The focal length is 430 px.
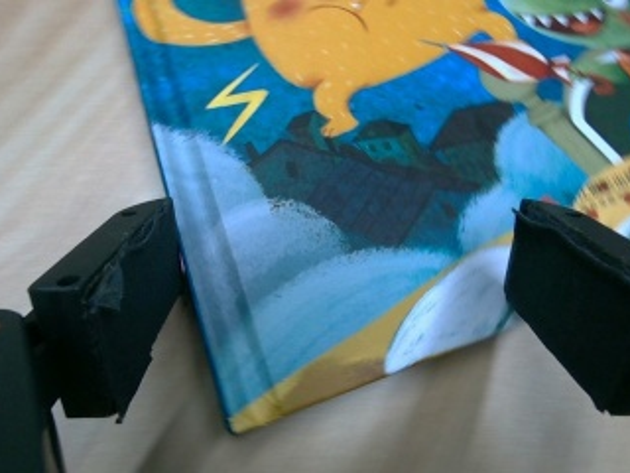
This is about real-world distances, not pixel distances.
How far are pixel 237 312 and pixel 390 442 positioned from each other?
4.4 centimetres

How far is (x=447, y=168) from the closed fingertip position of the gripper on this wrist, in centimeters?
3.2

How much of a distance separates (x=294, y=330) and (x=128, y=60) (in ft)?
0.33

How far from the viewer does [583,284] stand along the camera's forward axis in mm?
73

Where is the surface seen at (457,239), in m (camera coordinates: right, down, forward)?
(0.035, 0.001, 0.106)

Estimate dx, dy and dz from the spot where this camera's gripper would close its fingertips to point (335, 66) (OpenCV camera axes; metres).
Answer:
(-0.004, -0.052, 0.015)

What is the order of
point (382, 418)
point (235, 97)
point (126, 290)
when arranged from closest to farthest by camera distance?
point (126, 290) → point (382, 418) → point (235, 97)

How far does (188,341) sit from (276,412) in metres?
0.03

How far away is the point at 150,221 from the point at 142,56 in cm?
6.6

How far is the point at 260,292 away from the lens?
9.5 cm

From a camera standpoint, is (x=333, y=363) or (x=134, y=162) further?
(x=134, y=162)

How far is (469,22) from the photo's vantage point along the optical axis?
0.14 metres

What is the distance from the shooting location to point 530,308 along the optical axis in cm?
8.8

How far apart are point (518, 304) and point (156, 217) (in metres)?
0.08

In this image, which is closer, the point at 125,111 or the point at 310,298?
the point at 310,298

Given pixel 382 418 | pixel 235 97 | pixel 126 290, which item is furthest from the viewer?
pixel 235 97

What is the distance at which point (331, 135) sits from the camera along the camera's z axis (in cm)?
11.4

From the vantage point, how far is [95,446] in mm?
88

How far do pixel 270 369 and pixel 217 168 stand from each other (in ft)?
0.16

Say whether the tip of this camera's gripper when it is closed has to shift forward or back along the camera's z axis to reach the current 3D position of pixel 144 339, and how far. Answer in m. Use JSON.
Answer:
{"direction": "back", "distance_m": 0.034}

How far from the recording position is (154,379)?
0.309 feet

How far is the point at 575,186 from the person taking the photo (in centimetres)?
11.8

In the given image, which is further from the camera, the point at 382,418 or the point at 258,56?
the point at 258,56

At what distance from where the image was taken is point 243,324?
0.09 m

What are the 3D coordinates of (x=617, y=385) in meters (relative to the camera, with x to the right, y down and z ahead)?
(0.048, 0.024, 0.067)

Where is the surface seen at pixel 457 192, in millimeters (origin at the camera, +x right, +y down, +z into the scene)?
(37, -12, 111)

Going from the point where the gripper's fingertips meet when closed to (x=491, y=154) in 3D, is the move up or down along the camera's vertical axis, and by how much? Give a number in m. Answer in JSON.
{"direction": "up", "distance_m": 0.025}
